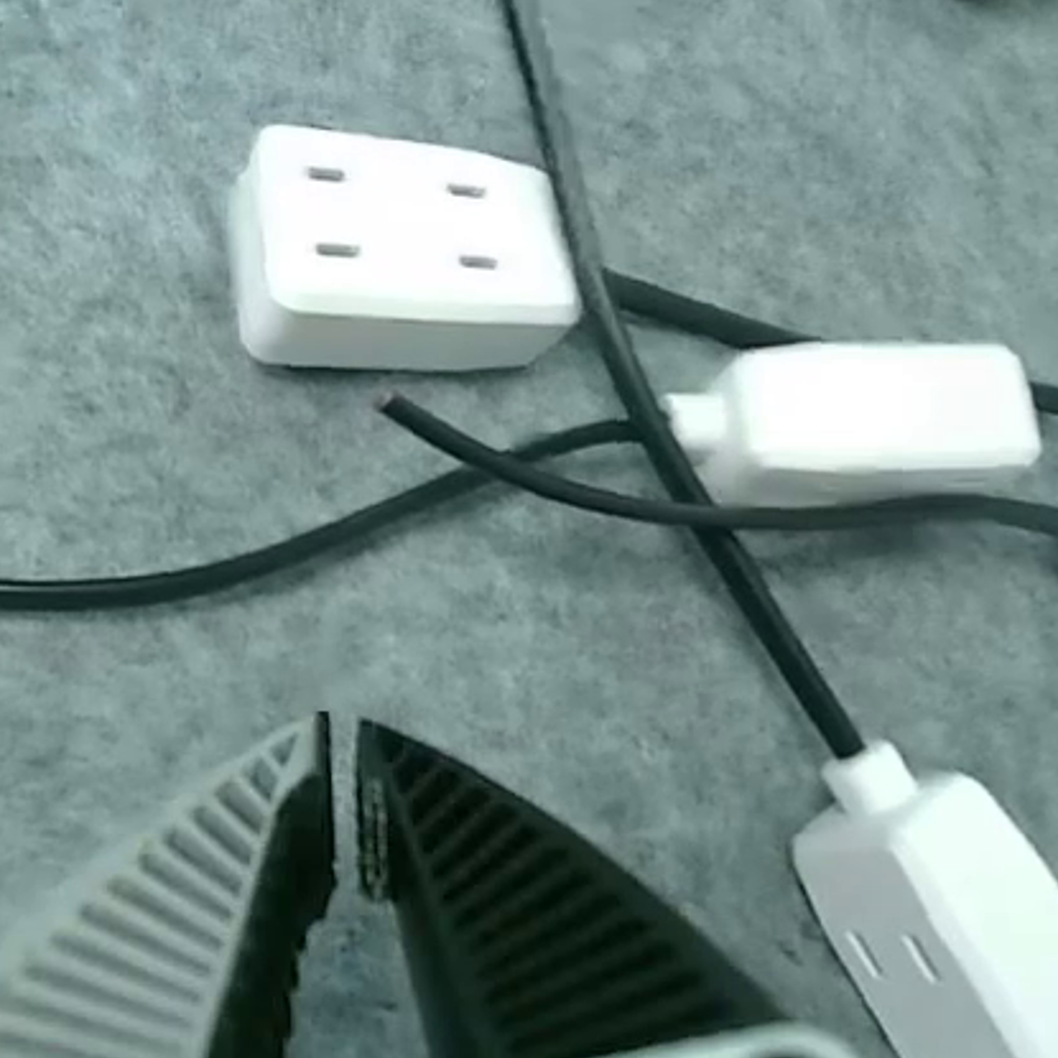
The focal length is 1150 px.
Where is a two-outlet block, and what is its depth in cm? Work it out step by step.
Location: (406, 253)
Edge pixels: (226, 244), (568, 254)
Size in the image = sqrt((568 - 226)^2 + (254 - 244)^2) = 342 px
Actual size: about 5.0 cm
Distance = focal length * actual size / size in the image = 1150 * 5.0 / 342 = 16.8 cm
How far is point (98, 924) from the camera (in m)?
0.09
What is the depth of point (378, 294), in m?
0.16
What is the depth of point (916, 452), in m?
0.17
